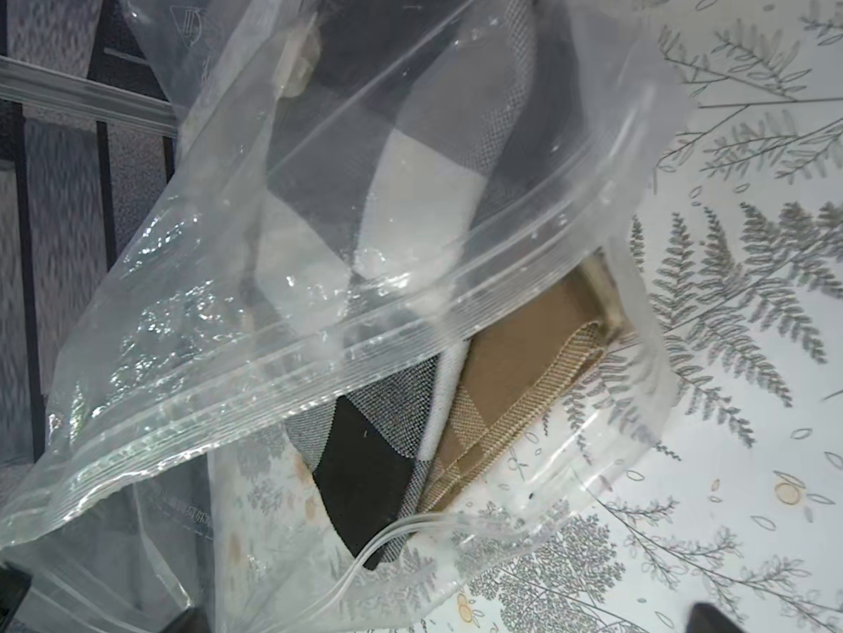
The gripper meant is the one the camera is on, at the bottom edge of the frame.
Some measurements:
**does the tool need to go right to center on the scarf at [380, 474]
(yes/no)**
No.

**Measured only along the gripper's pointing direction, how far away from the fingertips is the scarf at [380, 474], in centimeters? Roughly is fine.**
17

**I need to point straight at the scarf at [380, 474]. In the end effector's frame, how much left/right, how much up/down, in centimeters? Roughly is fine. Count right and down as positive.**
(-4, 10)

